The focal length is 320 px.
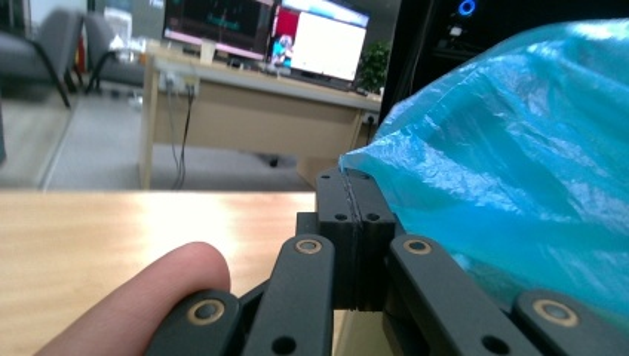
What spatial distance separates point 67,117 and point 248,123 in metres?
1.70

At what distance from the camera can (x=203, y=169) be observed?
2228mm

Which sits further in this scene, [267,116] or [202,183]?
[202,183]

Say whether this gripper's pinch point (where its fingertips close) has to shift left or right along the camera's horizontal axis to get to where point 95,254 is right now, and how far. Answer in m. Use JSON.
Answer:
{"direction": "left", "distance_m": 0.235}

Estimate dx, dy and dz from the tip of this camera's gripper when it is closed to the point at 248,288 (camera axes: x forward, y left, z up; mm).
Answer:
(228, 79, -110)

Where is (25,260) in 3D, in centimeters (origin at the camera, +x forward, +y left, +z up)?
(30.1, 27.1, -7.7)

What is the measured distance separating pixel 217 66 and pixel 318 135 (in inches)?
27.75

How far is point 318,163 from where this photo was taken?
7.834ft

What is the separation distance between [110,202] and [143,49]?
11.428 feet

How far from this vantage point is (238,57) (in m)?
1.96

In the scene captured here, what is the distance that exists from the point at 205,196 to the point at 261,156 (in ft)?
7.63

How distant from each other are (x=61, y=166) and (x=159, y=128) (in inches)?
28.23

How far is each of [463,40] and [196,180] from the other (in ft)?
5.47

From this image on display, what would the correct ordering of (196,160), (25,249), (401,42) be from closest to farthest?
(25,249), (401,42), (196,160)

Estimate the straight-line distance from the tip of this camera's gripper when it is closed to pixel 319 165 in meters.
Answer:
2.25

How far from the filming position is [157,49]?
152.6 cm

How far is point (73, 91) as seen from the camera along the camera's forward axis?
3.09 m

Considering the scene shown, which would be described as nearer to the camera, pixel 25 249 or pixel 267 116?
pixel 25 249

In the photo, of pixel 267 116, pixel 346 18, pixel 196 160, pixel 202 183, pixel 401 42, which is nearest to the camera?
pixel 401 42

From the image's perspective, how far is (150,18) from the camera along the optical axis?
4321mm

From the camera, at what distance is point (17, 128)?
6.671ft

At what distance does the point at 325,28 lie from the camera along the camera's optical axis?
6.746 feet

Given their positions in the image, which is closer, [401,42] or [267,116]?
[401,42]

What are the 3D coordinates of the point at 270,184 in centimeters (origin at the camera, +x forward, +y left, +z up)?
(229.7, 30.7, -4.7)

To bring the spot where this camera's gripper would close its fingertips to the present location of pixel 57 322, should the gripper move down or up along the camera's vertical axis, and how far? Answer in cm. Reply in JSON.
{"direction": "down", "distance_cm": 10.7}

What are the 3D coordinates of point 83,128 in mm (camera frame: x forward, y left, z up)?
(2330, 1679, 364)

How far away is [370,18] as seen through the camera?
582.0cm
